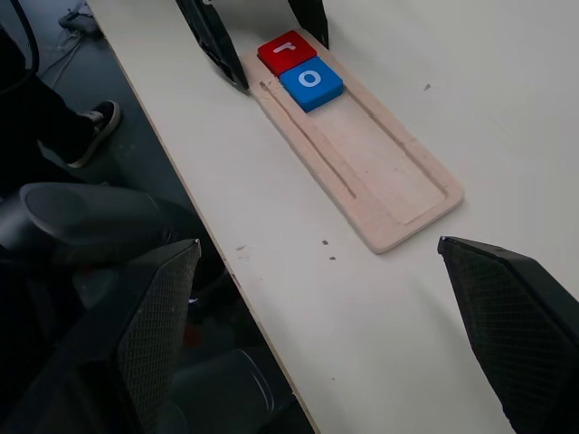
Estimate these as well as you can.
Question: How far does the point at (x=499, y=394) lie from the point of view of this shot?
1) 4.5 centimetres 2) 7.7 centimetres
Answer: 2) 7.7 centimetres

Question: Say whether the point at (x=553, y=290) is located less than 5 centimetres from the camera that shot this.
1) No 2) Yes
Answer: 1) No

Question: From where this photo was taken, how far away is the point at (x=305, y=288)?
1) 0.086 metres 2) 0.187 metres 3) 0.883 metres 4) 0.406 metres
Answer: 2) 0.187 metres

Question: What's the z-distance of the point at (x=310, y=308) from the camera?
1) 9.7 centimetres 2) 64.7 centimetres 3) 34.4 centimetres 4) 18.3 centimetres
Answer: 4) 18.3 centimetres

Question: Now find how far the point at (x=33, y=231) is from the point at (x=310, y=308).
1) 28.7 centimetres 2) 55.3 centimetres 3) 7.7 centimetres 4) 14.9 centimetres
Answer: 1) 28.7 centimetres

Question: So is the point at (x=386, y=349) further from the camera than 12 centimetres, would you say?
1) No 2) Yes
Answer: 2) Yes

